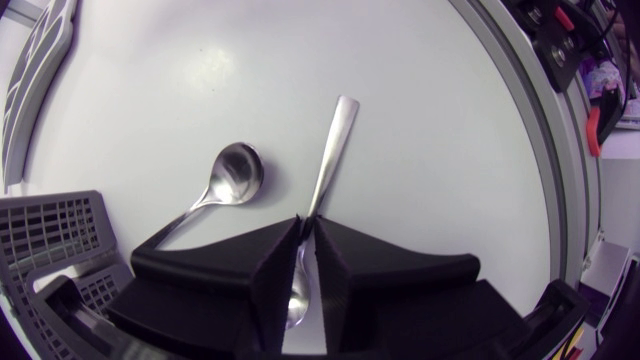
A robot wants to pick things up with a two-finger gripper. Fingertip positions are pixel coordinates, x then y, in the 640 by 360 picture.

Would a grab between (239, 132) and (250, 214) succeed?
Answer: Yes

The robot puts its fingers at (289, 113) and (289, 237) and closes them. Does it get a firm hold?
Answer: No

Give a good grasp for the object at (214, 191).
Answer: [[206, 152], [278, 205]]

